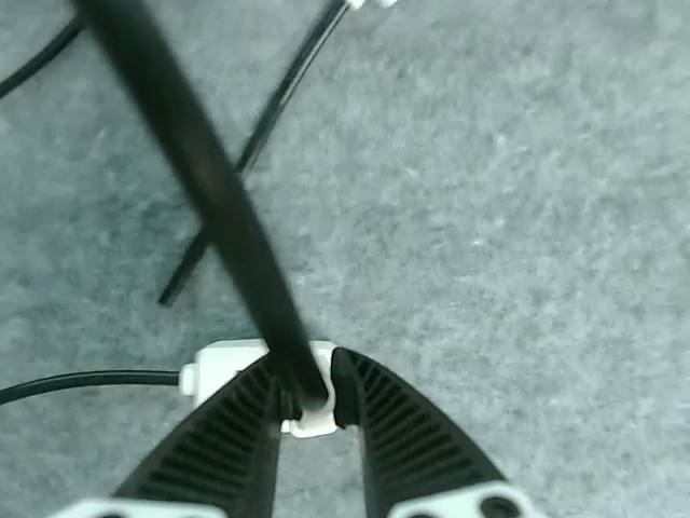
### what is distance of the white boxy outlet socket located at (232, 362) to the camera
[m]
0.17

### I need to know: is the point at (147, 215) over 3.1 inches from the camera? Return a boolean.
True

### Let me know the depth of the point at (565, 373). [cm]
18

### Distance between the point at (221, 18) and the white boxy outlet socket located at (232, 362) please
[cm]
12

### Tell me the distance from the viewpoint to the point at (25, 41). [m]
0.18

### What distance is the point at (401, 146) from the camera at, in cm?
18

